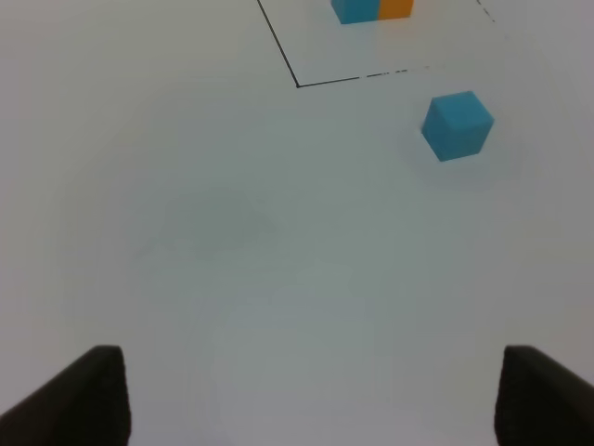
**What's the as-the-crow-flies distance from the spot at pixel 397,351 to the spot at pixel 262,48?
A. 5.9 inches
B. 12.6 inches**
B. 12.6 inches

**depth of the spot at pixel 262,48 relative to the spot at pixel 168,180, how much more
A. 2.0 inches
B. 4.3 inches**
B. 4.3 inches

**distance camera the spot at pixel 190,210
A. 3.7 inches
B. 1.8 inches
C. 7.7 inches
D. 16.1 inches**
D. 16.1 inches

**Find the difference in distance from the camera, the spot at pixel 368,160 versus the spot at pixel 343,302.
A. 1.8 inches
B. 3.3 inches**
B. 3.3 inches

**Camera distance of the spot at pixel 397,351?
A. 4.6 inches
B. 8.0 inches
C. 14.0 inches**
C. 14.0 inches

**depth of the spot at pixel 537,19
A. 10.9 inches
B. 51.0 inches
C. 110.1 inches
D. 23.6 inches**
D. 23.6 inches

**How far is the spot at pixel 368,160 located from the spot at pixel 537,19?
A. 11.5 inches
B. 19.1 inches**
A. 11.5 inches

